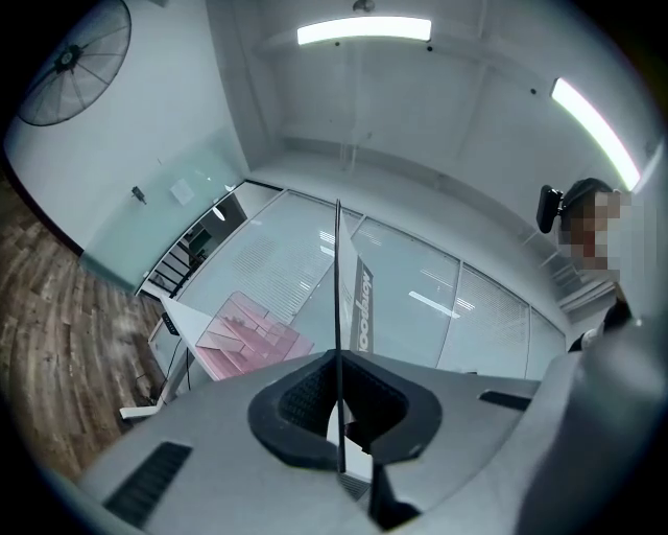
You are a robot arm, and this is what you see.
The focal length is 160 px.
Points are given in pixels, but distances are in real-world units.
Distance (pixel [308, 153], pixel [402, 241]): 232 centimetres
distance from pixel [321, 138] to pixel [352, 150]: 55 centimetres
pixel [328, 247] depth from viewpoint: 142 centimetres
dist pixel [328, 247] to pixel [330, 156]: 184 centimetres
pixel [321, 138] depth value: 204 centimetres
nearer item, pixel [382, 200] vs pixel [330, 156]: pixel [382, 200]
